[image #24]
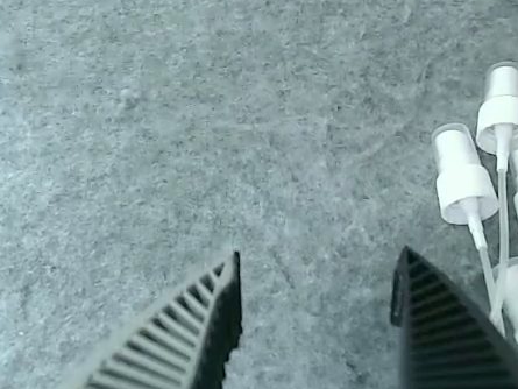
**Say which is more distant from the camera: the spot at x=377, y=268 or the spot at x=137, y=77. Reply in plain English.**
I think the spot at x=137, y=77.

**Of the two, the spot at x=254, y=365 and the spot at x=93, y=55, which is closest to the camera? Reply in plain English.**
The spot at x=254, y=365 is nearer the lens.

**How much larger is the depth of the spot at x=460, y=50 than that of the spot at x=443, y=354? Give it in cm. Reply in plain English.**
It's 13.8cm farther away.

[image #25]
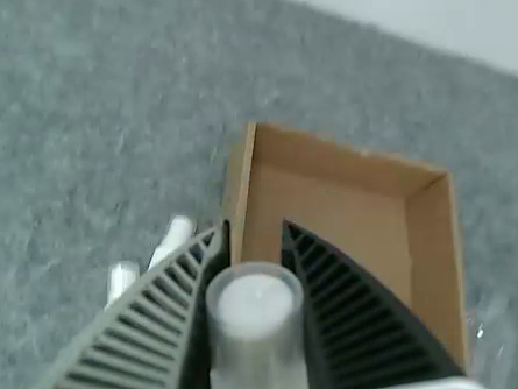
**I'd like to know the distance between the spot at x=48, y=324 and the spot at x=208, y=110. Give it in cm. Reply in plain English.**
That's roughly 20.8cm.

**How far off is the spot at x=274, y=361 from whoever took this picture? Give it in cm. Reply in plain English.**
10.7cm or so.

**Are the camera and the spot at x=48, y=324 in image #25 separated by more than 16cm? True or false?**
True.

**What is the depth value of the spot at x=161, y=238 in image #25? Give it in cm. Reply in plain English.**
Roughly 39.7cm.

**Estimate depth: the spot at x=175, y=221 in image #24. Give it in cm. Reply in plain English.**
I'd estimate 22.3cm.

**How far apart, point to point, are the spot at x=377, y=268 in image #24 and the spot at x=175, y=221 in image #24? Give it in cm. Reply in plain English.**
It's about 8.6cm.

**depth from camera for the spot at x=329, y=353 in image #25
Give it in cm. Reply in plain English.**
That's 9.3cm.

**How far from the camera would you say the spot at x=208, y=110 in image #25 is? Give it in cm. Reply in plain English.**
Roughly 45.4cm from the viewpoint.

